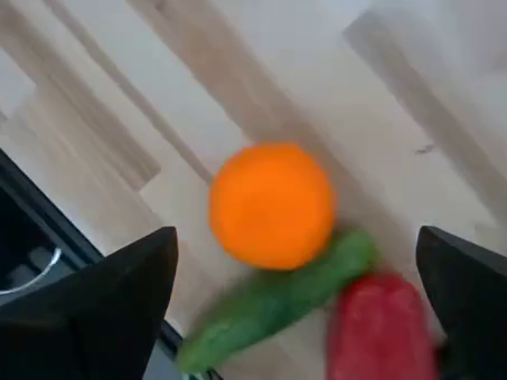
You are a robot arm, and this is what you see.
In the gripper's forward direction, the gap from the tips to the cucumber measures 98 mm.
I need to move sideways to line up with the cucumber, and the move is 5 mm to the left.
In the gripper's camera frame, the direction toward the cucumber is down.
